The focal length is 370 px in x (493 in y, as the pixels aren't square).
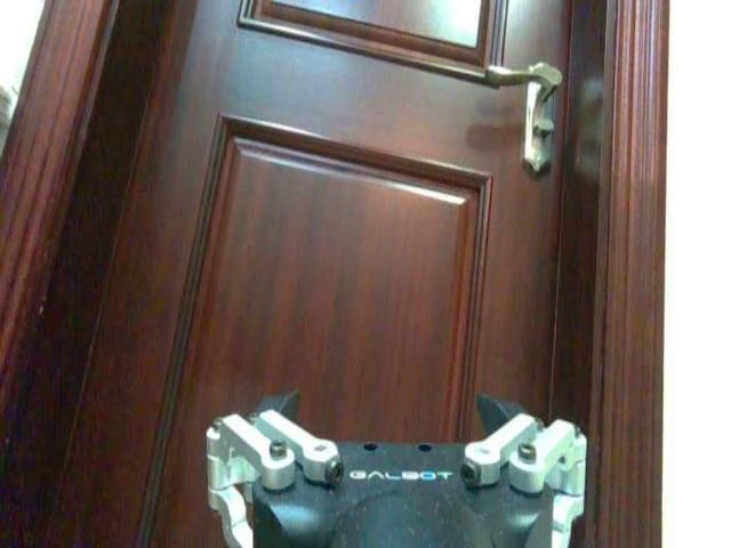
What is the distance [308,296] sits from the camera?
550 millimetres

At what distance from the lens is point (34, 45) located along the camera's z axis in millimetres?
457

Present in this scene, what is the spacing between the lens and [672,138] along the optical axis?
0.511m

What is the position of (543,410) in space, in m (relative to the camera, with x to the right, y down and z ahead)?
(0.250, 0.146, 0.538)

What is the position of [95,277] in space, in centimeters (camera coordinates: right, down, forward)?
(-38.6, 0.0, 50.4)

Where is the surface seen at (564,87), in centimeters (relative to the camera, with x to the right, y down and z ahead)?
(32.2, -24.1, 61.5)

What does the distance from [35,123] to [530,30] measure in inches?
29.02

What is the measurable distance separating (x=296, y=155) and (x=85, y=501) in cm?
46.6

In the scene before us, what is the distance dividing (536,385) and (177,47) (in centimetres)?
69.4

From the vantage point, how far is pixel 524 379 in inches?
21.53

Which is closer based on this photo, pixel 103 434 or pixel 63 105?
pixel 63 105

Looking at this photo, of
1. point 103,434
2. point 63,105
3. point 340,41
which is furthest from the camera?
point 340,41

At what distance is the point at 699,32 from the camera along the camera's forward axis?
54.0 cm

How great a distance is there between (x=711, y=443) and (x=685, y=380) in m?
0.060

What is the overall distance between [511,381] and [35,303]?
621 mm

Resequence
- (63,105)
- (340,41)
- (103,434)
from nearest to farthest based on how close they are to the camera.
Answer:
(63,105), (103,434), (340,41)

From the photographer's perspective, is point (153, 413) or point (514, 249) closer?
point (153, 413)

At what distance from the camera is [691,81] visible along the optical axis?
0.527 metres

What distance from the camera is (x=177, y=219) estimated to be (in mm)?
552

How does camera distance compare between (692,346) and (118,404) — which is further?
(118,404)

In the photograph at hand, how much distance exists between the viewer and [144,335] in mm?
524

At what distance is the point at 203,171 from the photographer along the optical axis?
0.567m

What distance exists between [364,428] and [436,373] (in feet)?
0.398
